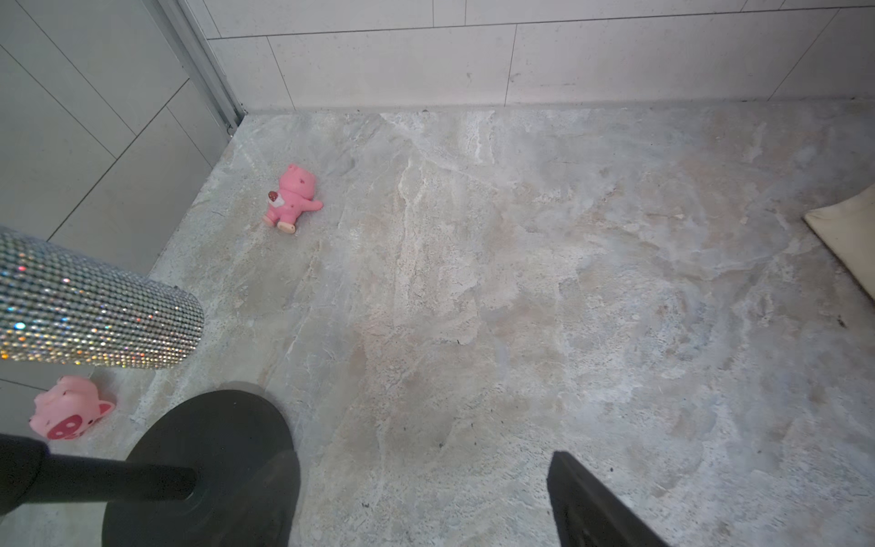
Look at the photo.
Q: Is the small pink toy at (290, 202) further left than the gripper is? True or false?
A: True.
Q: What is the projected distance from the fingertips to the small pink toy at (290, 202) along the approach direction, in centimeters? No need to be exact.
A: Moving straight along its axis, the tool tip reaches the level of the small pink toy at (290, 202) after 23 cm.
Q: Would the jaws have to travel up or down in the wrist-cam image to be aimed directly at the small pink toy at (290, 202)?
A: In image space, the end effector points at the small pink toy at (290, 202) after moving up.
